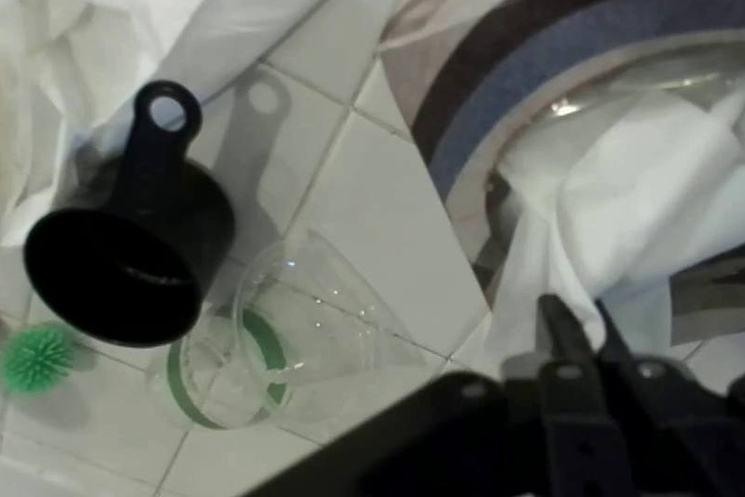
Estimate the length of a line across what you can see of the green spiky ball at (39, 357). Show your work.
Actual size ≈ 3.7 cm
Edges: (26, 327), (53, 387)
Size in the image = √((53 - 26)² + (387 - 327)²) = 66 px
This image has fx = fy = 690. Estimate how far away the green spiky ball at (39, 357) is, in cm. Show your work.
Distance = focal length × actual size / size in the image = 690 × 3.7 / 66 = 38.7 cm
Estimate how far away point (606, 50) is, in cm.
15.4
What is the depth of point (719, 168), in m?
0.159
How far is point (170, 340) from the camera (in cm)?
32.0
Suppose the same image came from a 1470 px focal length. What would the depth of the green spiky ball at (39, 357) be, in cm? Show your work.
Distance = focal length × actual size / size in the image = 1470 × 3.7 / 66 = 82.4 cm
